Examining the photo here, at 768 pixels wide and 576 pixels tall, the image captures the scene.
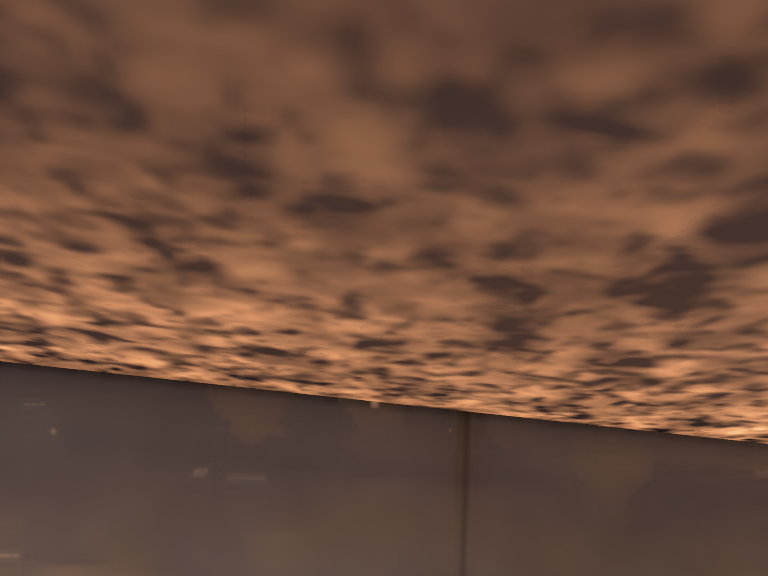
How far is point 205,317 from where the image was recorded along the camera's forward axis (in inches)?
17.64

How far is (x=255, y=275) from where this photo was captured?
1.201ft

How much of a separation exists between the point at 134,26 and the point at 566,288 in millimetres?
242

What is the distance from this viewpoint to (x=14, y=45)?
198 mm

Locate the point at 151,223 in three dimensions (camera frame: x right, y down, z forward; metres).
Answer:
(-0.105, -0.029, 0.311)

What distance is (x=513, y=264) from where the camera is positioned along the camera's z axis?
0.327m

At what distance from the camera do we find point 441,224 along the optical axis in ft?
0.954

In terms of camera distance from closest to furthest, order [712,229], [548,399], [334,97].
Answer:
1. [334,97]
2. [712,229]
3. [548,399]

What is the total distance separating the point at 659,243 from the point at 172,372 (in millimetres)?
462

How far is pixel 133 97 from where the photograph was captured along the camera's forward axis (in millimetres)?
218

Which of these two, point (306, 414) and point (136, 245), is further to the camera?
point (306, 414)

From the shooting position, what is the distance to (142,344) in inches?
20.88

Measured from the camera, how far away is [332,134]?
0.231 metres

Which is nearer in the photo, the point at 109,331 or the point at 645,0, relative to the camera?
the point at 645,0

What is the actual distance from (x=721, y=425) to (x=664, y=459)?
7.9cm

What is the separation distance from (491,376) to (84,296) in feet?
1.003

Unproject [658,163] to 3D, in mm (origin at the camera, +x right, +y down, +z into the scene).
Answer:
(93, -42, 234)

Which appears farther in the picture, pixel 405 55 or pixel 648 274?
pixel 648 274

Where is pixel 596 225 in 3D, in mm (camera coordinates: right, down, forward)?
(87, -25, 282)

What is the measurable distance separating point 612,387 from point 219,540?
1.210ft

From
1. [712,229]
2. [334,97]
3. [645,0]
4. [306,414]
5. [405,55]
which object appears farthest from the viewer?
[306,414]

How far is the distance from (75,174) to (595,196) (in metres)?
0.201

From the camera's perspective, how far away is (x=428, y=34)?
18.1cm
